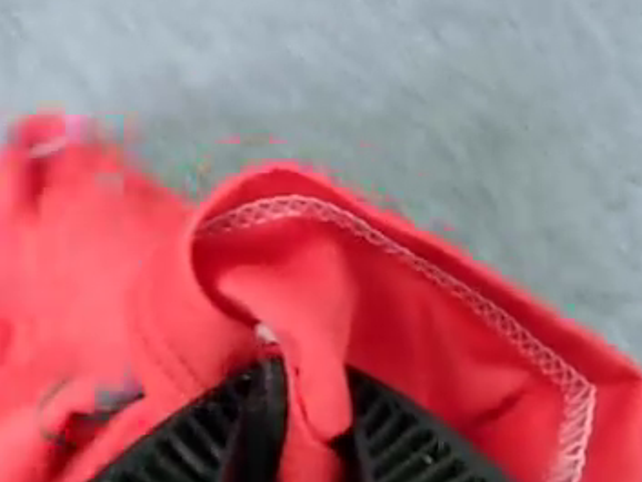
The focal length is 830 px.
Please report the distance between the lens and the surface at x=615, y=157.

around 38.9 centimetres

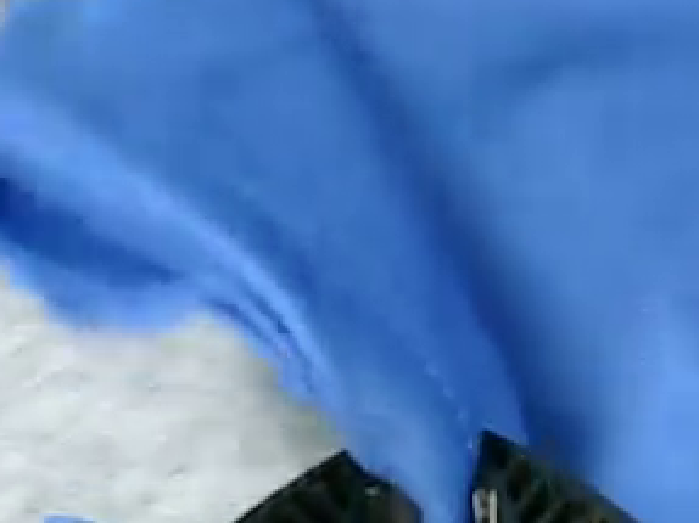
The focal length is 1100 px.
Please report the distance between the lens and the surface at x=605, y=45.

around 16.3 centimetres

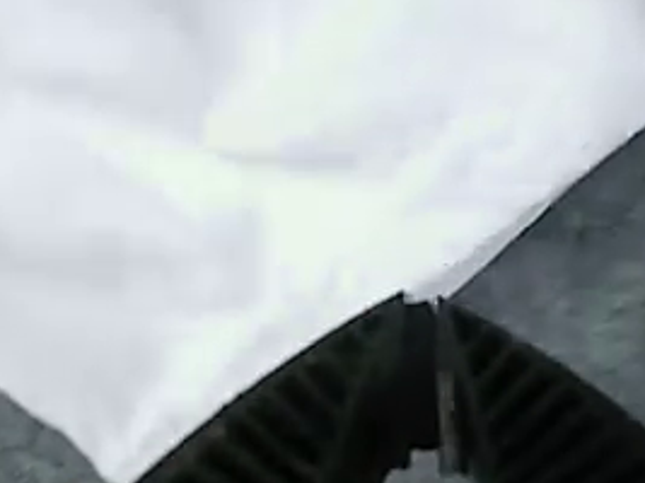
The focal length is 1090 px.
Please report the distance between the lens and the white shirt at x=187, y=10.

around 20.7 centimetres

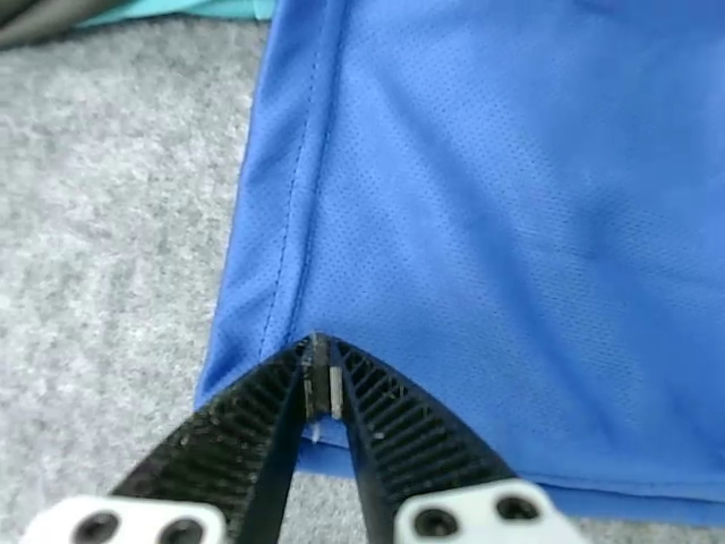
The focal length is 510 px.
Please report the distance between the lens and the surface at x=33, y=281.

around 13.1 centimetres

